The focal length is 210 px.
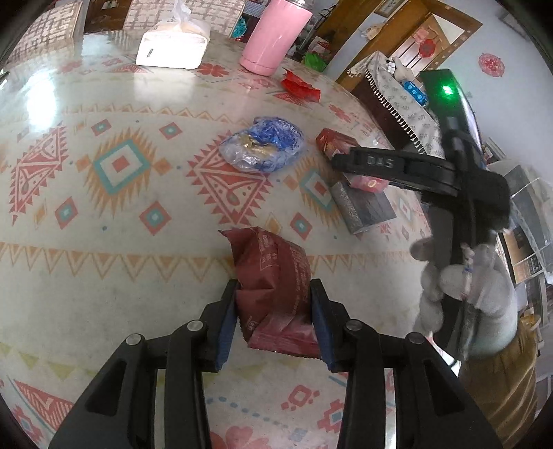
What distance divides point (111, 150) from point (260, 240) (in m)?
0.144

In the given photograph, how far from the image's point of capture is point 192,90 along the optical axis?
0.198 metres

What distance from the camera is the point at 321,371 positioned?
0.127m

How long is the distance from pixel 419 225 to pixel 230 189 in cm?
32.4

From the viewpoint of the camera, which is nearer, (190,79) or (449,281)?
(449,281)

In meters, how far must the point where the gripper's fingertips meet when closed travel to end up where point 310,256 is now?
0.049

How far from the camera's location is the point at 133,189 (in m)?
0.124

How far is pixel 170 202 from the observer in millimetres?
134

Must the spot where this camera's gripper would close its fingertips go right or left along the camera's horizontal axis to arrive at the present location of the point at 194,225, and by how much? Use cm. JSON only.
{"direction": "left", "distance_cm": 5.4}

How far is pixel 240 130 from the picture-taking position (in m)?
0.199

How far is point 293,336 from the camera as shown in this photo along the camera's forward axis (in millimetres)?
97

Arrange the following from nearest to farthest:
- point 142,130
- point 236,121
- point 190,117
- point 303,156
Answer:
point 142,130 < point 190,117 < point 236,121 < point 303,156

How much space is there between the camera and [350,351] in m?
0.065

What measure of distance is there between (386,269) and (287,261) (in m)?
0.157

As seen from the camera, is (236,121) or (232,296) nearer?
(232,296)

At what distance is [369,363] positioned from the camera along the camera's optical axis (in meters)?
0.053

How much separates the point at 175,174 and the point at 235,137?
57 mm

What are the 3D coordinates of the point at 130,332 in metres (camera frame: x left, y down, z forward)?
(0.081, 0.058, 0.088)

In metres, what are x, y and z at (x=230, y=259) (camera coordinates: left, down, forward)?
(0.030, 0.019, 0.137)

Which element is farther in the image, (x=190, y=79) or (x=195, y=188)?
(x=190, y=79)

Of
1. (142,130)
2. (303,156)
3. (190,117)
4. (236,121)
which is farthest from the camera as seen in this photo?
(303,156)

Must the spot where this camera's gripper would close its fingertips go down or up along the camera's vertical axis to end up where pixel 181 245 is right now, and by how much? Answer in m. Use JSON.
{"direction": "up", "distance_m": 0.025}

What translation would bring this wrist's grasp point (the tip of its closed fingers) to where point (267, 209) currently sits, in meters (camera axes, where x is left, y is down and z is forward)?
(0.006, -0.051, 0.039)

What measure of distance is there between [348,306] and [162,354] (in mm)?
147

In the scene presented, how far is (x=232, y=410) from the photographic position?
3.61 inches

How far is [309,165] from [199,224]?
0.461 ft

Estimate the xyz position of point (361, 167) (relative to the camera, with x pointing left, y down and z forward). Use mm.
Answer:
(-64, -46, 143)
